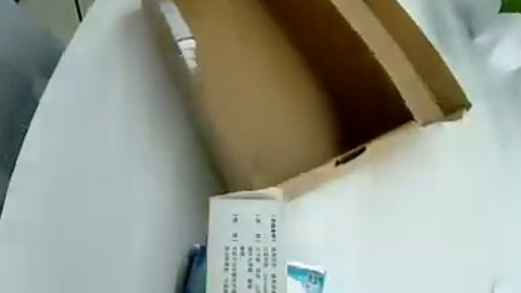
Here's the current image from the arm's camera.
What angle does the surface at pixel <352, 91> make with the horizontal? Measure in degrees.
88
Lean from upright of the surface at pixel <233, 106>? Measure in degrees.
89
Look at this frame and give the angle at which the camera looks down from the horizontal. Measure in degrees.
65
